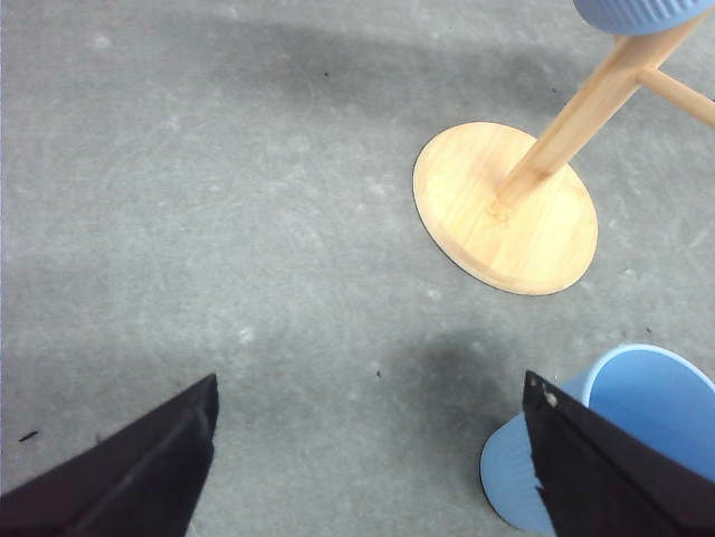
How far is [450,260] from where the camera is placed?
35.7cm

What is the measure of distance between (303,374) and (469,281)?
0.136 m

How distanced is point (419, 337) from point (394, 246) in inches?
2.61

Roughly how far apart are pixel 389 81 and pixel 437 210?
136 mm

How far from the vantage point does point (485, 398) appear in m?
0.314

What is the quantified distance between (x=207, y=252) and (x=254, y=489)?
0.446 ft

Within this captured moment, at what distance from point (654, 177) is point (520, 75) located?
0.156 m

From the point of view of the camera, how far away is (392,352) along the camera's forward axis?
31.0 cm

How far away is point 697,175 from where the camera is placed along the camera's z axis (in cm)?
49.4

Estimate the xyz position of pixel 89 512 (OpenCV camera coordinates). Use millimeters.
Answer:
(-41, 36, 74)

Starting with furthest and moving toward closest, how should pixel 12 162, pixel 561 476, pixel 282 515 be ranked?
pixel 12 162, pixel 282 515, pixel 561 476

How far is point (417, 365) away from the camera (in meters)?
0.311

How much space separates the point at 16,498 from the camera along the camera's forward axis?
74mm

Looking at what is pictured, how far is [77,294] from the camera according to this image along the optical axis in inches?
10.68

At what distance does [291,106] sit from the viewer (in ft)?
1.245

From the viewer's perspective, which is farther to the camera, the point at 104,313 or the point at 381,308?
the point at 381,308

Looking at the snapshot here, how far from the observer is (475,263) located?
35.1cm

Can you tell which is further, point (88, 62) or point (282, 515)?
point (88, 62)

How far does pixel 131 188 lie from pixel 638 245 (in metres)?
0.384

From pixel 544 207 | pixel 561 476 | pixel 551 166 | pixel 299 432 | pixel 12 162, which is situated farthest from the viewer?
pixel 544 207

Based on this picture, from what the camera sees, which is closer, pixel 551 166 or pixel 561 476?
pixel 561 476

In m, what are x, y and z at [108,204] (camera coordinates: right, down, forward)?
(-0.155, -0.037, 0.300)

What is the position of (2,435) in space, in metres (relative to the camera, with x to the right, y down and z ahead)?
(-0.169, 0.077, 0.232)
